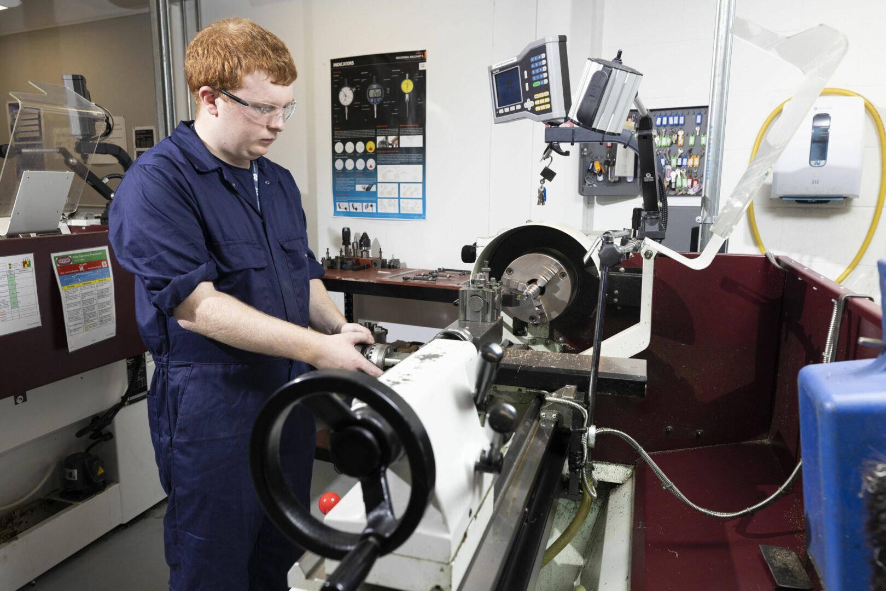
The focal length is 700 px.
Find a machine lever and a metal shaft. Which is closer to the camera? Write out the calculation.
Machine lever: at (502, 432), depth ≈ 99.8 cm
Metal shaft: at (596, 345), depth ≈ 150.2 cm
Compare the depths: 99.8 < 150.2
Closer: machine lever
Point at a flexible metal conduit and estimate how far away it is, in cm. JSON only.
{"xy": [683, 498], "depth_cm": 150.9}
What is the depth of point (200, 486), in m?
1.567
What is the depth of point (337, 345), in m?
1.374
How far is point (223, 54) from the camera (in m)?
1.518
